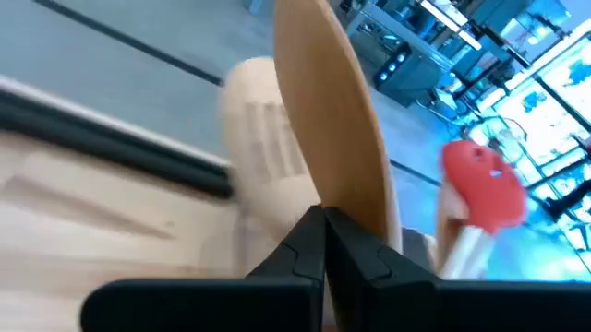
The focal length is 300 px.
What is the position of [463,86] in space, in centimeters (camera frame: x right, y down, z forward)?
(210.3, -102.1, 376.6)

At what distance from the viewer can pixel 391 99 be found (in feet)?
10.598

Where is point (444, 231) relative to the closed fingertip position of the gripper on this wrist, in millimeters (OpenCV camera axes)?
(85, 23, 84)

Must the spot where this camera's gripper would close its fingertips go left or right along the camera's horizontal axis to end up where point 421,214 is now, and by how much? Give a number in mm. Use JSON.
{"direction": "right", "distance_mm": 919}

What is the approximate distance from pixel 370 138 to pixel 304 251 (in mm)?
40

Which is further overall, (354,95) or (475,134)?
(475,134)

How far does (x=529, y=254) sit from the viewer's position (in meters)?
2.531

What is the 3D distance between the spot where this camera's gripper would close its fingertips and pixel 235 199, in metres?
0.168

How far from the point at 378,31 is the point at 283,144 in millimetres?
3427

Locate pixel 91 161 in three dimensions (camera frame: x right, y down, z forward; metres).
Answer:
(-0.148, -0.004, 0.217)

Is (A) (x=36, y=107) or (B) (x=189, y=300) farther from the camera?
(A) (x=36, y=107)

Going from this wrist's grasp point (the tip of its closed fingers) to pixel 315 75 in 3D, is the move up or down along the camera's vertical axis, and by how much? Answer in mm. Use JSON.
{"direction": "up", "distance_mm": 49}

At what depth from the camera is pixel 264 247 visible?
241mm

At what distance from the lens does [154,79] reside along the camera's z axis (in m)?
1.543

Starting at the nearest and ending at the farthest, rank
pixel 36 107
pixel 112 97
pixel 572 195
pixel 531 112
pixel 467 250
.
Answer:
pixel 467 250 → pixel 36 107 → pixel 112 97 → pixel 572 195 → pixel 531 112

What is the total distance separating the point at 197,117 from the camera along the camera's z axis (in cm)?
154.4

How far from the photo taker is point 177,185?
0.798ft

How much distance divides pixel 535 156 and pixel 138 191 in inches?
170.25

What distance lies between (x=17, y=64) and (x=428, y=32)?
10.739 feet

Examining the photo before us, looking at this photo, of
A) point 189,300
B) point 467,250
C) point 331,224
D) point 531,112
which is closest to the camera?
point 189,300

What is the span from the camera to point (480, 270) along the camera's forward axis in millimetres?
173

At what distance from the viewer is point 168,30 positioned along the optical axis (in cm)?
185.0

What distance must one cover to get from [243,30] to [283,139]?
249.5 centimetres

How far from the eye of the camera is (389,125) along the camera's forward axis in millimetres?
2806

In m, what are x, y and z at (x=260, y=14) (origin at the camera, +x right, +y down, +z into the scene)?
(-0.321, -1.402, 2.745)

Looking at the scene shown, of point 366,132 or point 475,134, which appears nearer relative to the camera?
point 366,132

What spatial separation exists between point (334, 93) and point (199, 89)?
1.728 meters
